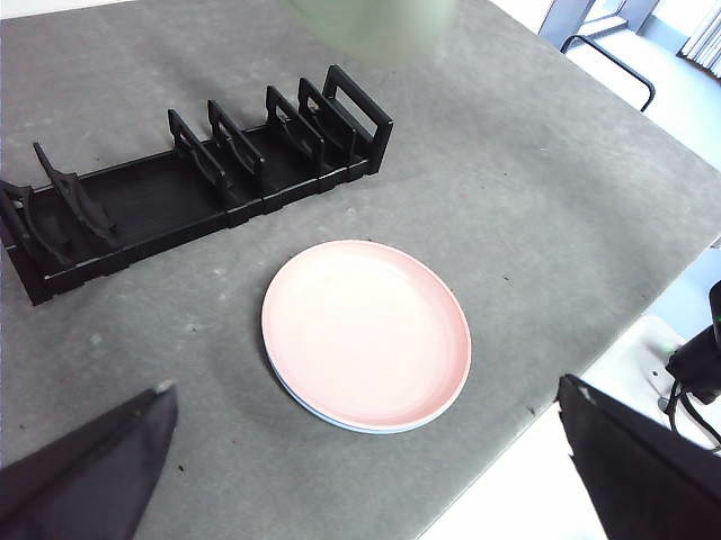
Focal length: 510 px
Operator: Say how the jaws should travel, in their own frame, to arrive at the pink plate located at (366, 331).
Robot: 0.4 centimetres to the left; 16.3 centimetres down; 34.9 centimetres forward.
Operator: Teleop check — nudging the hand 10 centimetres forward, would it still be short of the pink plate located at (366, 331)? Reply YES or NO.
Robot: YES.
